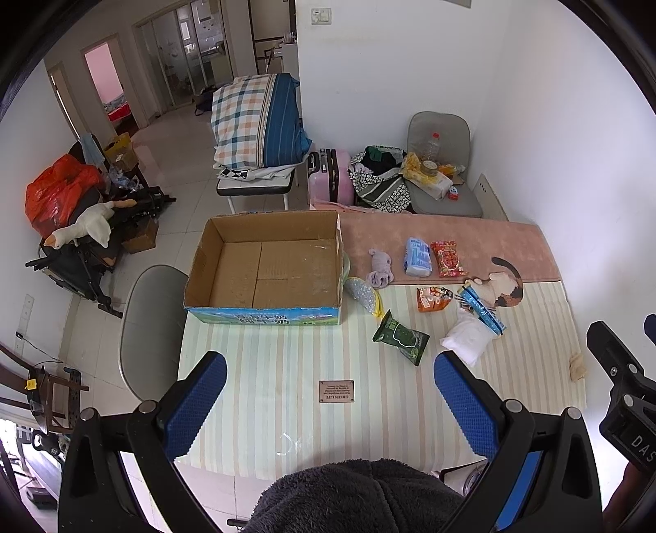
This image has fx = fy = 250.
Prompt: Depth to the red snack bag seen at (x=448, y=259), please. I need it in centimeters.
Response: 58.2 centimeters

Prompt: Find the distance between the blue tissue pack seen at (x=418, y=256) and the blue tube pack seen at (x=481, y=308). I need it in centimeters.
Response: 20.7 centimeters

Prompt: Between the pink mat seen at (x=451, y=233) and the green bag seen at (x=401, y=336), how far is it in centimeters?
Response: 36.7 centimeters

Prompt: Now find how far the grey chair seen at (x=152, y=328) is from the spot at (x=485, y=102). I need it in centimeters.
Response: 159.6 centimeters

Prompt: Let me know the depth of the empty open cardboard box seen at (x=266, y=262). I need it in centimeters.
Response: 60.4 centimeters

Prompt: Compare the depth of the blue tissue pack seen at (x=418, y=256) and the striped cloth seen at (x=287, y=369). Which is farther?
Response: the blue tissue pack

Prompt: Quick one: depth of the white pouch seen at (x=468, y=338) in centimeters?
Response: 45.9 centimeters

Prompt: What's the range from the camera to the pink mat seen at (x=451, y=233) in centimeters?
Response: 65.6 centimeters

